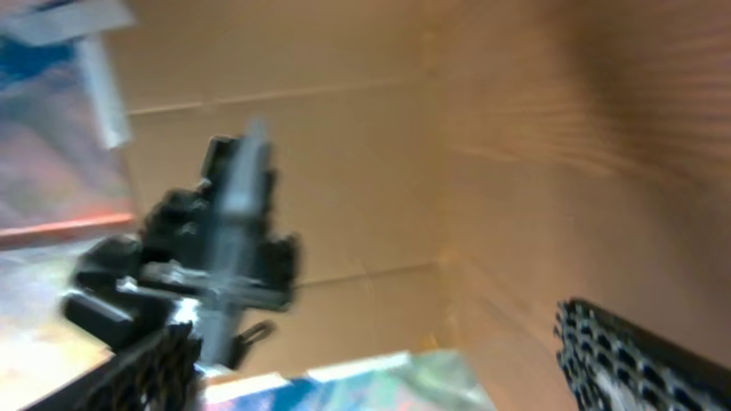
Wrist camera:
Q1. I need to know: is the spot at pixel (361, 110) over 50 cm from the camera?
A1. yes

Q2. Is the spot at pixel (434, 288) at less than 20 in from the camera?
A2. no

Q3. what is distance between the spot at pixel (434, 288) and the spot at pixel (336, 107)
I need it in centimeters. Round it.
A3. 43 cm

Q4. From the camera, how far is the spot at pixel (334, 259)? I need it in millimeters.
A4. 769 mm

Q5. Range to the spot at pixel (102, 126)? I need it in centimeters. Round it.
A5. 65 cm

